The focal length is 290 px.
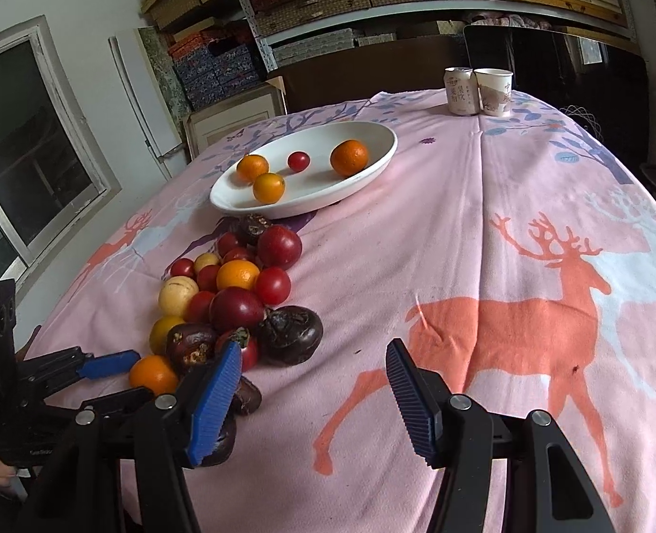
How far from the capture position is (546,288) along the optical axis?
0.164m

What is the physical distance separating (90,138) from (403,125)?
1446mm

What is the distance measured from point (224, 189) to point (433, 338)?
0.342 metres

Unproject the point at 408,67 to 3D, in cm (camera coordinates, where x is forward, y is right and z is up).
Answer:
(102.2, 35.4, 85.5)

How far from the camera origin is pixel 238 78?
1.316 metres

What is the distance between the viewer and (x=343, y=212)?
1.001 feet

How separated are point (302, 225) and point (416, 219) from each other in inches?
4.64

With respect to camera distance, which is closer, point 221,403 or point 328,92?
point 221,403

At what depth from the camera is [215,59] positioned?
1250mm

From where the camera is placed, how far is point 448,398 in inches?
3.04

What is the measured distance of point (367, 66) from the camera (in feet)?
3.531

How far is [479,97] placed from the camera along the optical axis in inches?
17.09

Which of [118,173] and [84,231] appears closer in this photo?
[84,231]

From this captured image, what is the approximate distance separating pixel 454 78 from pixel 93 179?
5.133 ft

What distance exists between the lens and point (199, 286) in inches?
9.86

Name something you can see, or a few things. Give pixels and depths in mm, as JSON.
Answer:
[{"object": "pink tablecloth", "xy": [480, 241], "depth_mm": 217}]

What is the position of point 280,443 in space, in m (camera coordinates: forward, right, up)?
(0.139, -0.025, -0.097)
